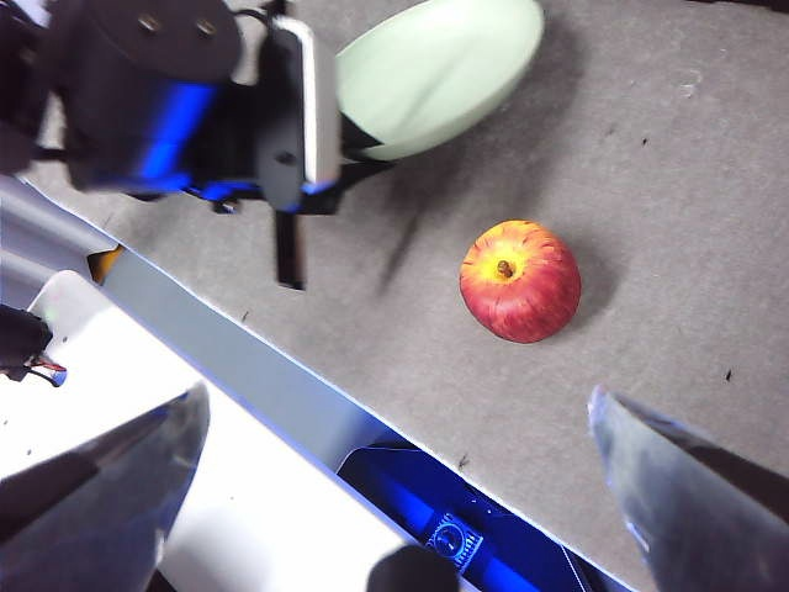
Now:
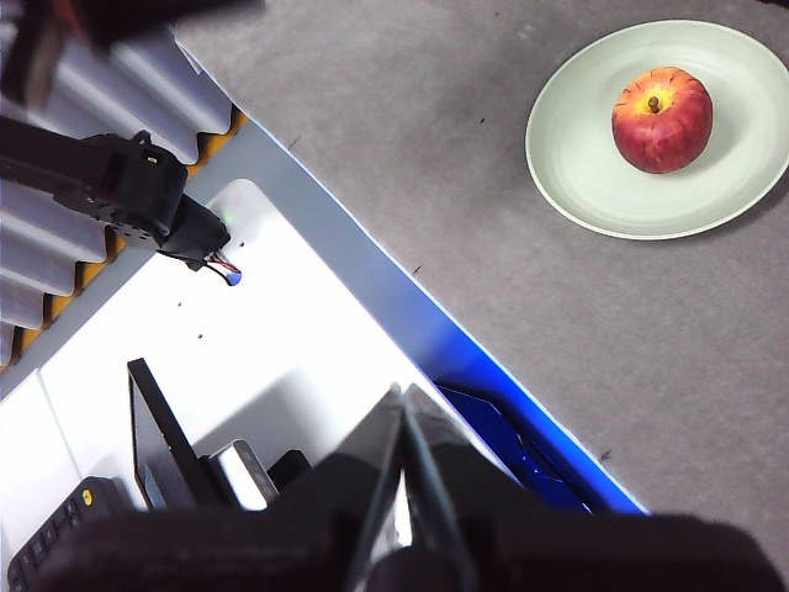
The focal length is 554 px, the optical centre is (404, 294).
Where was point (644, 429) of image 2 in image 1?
[494, 422]
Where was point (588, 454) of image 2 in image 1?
[446, 463]
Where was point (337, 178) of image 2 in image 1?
[155, 244]
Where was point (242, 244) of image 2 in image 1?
[65, 339]
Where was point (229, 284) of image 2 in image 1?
[55, 385]
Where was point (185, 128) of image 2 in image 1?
[72, 254]
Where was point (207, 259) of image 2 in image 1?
[28, 364]
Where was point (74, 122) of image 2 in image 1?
out of view
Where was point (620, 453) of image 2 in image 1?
[476, 455]
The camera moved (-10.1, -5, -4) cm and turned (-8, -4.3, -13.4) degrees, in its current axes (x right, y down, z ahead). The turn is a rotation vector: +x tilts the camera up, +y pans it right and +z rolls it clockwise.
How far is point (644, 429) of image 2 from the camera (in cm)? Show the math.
Same point in image 1: (494, 422)
Lens distortion: small
Corrected for the turn = (494, 422) rotated by (8, 4.3, 13.4) degrees = (511, 366)
Parallax in x = 511 - 644 = -133 px
Pixels from centre = 511 - 404 = 107 px
Depth = (focal length * move right - pixels from centre * move ahead) / parallax = (554 * (-10.1) - 107 * (-4)) / (-133) = (-5595.4 - (-428)) / (-133) = -5167.4 / (-133) = 38.9 cm
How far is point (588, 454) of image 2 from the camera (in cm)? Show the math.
Same point in image 1: (446, 463)
Lens distortion: small
Corrected for the turn = (446, 463) rotated by (8, 4.3, 13.4) degrees = (455, 392)
Parallax in x = 455 - 588 = -133 px
Pixels from centre = 455 - 404 = 51 px
Depth = (focal length * move right - pixels from centre * move ahead) / parallax = (554 * (-10.1) - 51 * (-4)) / (-133) = (-5595.4 - (-204)) / (-133) = -5391.4 / (-133) = 40.5 cm
